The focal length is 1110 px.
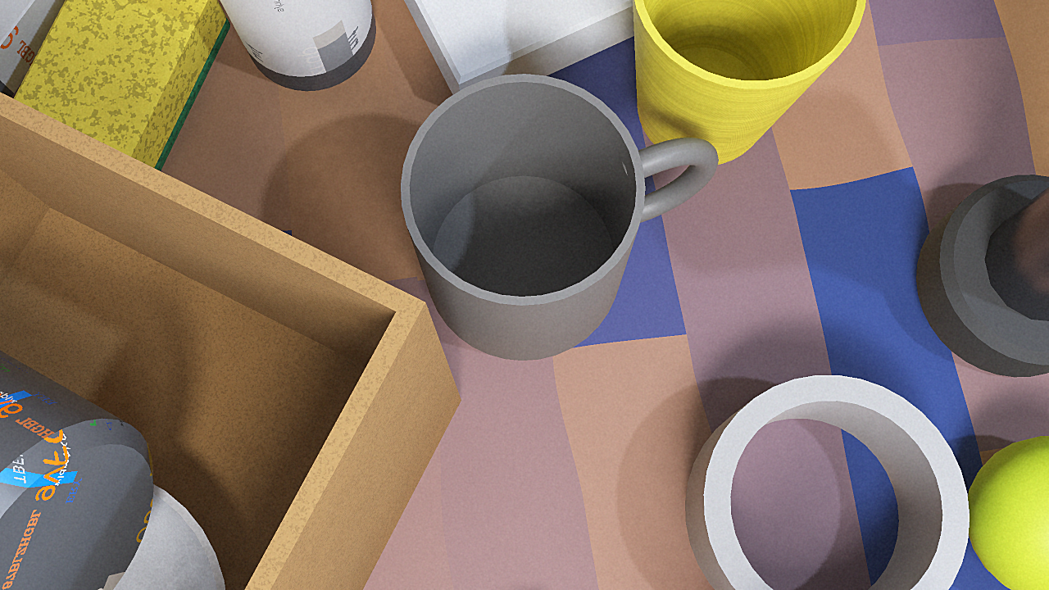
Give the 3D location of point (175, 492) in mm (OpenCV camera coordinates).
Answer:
(-139, 79, 444)

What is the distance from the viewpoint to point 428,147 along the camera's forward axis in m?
0.391

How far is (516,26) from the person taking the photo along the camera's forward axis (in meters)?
0.459

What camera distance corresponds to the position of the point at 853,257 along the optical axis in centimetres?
47.1

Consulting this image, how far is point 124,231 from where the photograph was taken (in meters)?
0.421

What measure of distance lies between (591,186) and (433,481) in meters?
0.136

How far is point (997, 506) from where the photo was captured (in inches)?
15.86

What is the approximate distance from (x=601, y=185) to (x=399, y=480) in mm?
140

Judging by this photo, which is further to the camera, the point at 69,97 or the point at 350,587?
the point at 69,97

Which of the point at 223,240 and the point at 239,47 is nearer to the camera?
the point at 223,240

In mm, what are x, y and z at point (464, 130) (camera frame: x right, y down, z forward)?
(-22, -61, 409)

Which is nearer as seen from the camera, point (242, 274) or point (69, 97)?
point (242, 274)

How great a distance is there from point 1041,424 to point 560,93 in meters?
0.243

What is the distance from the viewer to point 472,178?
1.508 feet

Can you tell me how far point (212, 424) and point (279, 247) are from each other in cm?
18.0

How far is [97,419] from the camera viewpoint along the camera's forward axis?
347 mm

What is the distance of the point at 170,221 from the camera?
33.8 cm

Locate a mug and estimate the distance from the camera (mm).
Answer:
[533, 210], 472 mm
